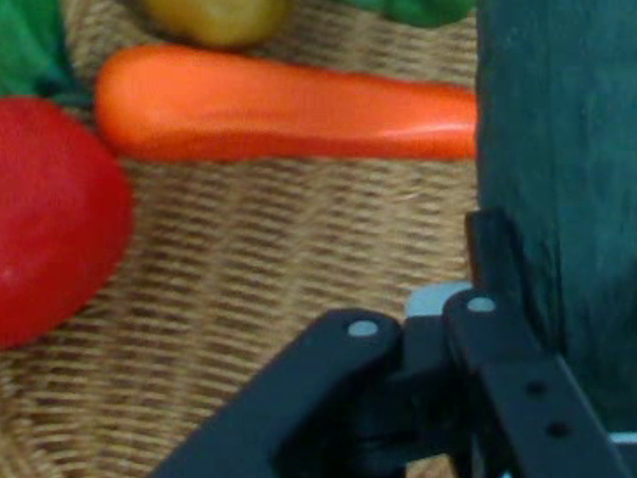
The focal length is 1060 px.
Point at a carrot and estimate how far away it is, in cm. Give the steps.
Location: (270, 107)
Edges: (286, 65), (286, 158)
Apparent size = 158 − 65 = 93 px
Actual size ≈ 3.5 cm
Distance from the camera = focal length × actual size ÷ apparent size = 1060 × 3.5 ÷ 93 = 39.9 cm
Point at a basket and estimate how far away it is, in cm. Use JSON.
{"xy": [252, 291], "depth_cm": 39.4}
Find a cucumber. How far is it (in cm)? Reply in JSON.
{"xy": [573, 62], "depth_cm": 16.6}
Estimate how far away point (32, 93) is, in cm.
38.9
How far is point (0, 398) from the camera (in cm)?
37.9
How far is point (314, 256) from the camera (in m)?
0.40
